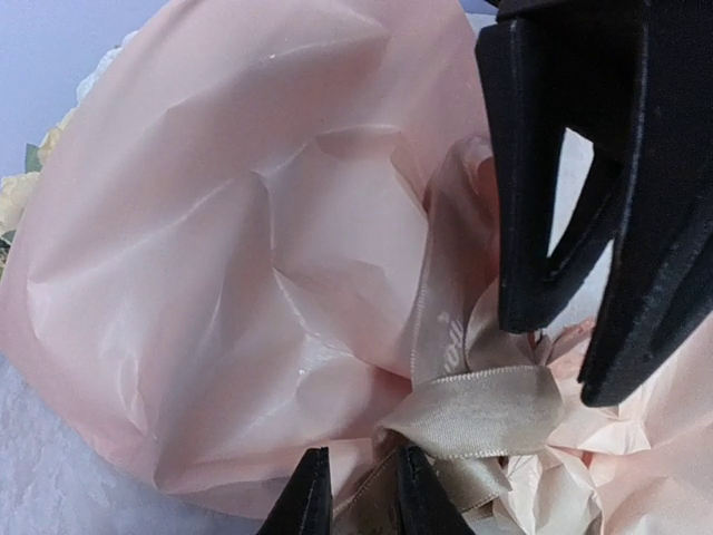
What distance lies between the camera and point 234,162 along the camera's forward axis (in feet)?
0.464

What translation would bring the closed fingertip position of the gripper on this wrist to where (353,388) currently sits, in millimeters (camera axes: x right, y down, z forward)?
(-3, -6, 48)

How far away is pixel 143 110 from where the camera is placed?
4.75 inches

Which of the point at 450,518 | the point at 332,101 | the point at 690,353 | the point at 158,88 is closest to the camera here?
the point at 450,518

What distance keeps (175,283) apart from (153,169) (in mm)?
43

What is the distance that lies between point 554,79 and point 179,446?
0.156 m

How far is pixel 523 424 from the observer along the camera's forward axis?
0.293 ft

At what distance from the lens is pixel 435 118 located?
144 millimetres

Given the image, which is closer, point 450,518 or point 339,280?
point 450,518

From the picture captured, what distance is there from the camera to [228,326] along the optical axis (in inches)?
5.34

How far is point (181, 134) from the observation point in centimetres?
12.6

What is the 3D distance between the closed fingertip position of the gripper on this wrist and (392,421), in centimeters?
1.4

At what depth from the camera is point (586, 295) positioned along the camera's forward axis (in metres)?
0.166

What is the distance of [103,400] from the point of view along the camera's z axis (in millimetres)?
126

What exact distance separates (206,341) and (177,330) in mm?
12

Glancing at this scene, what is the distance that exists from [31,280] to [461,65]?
0.616ft

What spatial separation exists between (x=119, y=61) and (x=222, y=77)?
0.147 feet

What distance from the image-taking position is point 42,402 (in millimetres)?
194

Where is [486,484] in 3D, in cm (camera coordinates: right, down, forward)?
(3.1, 5.2, 8.2)

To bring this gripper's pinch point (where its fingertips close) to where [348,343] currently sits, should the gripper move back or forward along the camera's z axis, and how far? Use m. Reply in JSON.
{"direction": "forward", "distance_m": 0.054}

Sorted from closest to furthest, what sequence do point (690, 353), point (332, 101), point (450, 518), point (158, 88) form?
point (450, 518) < point (690, 353) < point (158, 88) < point (332, 101)

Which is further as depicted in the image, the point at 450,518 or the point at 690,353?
the point at 690,353

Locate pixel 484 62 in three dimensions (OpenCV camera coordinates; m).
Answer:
(0.031, -0.051, 0.085)

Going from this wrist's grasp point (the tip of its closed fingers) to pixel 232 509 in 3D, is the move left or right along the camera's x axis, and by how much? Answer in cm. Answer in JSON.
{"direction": "left", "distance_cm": 4.4}

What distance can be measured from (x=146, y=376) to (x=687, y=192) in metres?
0.160

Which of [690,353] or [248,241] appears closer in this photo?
[690,353]

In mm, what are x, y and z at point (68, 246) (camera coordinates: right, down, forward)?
(-110, -8, 122)
